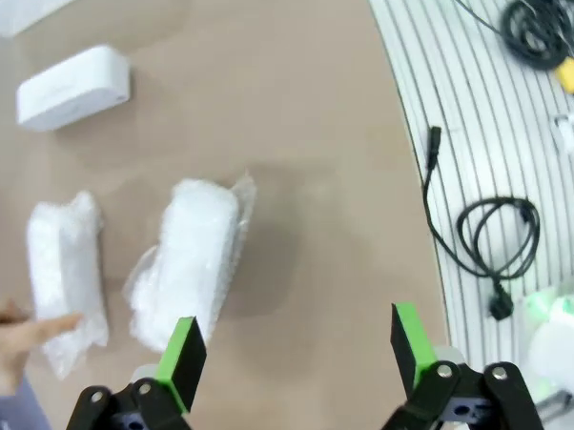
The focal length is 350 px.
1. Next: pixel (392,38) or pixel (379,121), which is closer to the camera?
pixel (379,121)
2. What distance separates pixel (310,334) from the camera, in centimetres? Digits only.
35.7
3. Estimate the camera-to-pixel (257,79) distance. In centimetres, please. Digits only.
34.8
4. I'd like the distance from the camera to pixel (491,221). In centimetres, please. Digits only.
47.0
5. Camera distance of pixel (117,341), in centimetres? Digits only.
37.2
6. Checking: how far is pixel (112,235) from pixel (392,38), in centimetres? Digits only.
47.5
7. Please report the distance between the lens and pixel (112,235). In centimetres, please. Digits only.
36.5
